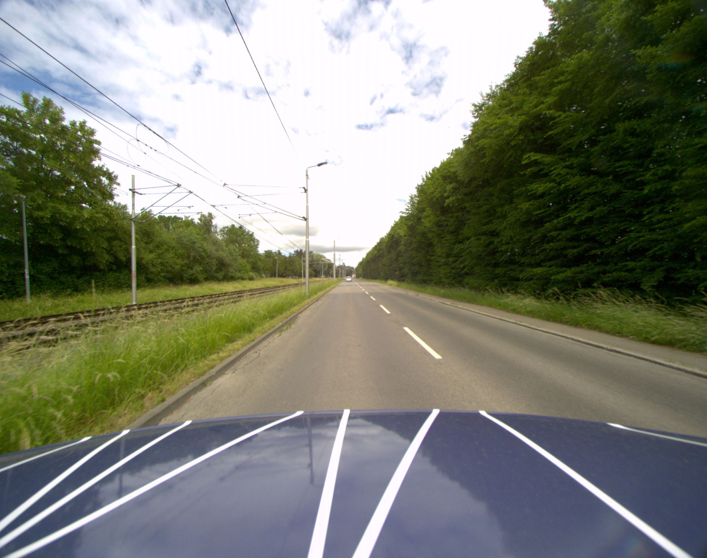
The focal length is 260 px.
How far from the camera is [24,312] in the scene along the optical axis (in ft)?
41.2

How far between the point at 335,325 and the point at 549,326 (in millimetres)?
7332

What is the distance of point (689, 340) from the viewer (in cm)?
554

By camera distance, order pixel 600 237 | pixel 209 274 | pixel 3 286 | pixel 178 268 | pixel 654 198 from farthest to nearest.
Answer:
pixel 209 274, pixel 178 268, pixel 3 286, pixel 600 237, pixel 654 198

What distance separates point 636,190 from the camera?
340 inches

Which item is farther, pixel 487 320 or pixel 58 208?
pixel 58 208

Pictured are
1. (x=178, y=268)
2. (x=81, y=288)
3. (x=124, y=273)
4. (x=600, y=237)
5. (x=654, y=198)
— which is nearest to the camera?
(x=654, y=198)

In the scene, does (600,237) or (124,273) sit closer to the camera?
(600,237)

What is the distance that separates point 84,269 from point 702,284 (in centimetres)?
3276

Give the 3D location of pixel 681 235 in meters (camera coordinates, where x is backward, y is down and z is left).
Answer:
(-7.63, -1.21, -9.22)

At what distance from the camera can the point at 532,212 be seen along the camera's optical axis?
11.9 m

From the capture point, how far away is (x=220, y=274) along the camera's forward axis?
146ft

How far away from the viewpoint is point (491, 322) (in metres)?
9.97

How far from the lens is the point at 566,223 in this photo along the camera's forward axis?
34.4 ft

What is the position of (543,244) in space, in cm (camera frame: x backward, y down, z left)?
(-1241, -160, -876)

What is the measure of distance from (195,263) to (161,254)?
11.4 metres

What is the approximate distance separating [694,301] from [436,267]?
20.4m

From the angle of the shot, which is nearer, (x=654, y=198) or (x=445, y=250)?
(x=654, y=198)

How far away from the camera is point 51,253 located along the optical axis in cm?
1795

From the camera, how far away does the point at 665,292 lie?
8.49m

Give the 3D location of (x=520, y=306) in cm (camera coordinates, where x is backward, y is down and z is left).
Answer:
(-1126, 114, -702)

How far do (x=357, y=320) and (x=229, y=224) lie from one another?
219 feet

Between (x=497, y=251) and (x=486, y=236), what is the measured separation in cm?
137
